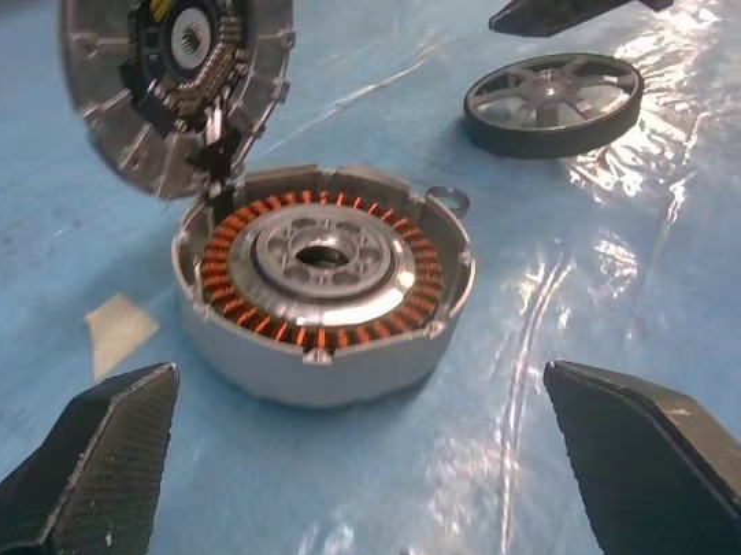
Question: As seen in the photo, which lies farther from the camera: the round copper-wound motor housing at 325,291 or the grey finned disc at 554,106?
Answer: The grey finned disc

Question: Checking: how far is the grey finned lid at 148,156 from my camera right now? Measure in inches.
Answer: 6.3 in

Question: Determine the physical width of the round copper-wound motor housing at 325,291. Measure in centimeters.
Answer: 8.9 cm

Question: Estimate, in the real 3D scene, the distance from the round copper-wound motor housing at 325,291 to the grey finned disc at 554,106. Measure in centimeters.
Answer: 18.1 cm

